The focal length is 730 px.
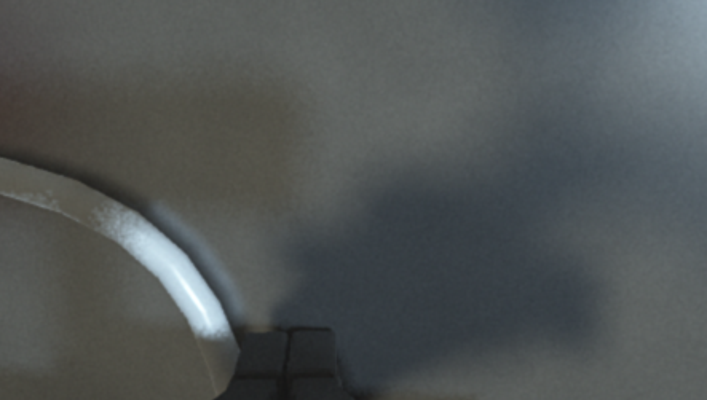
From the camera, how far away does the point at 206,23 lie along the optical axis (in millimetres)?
130

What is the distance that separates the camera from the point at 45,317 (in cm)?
15.7

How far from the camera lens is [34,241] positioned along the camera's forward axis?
15.2 cm

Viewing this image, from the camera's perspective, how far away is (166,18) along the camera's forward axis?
0.132 m

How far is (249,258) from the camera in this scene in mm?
141

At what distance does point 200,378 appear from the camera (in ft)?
0.495

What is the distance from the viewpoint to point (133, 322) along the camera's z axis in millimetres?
151
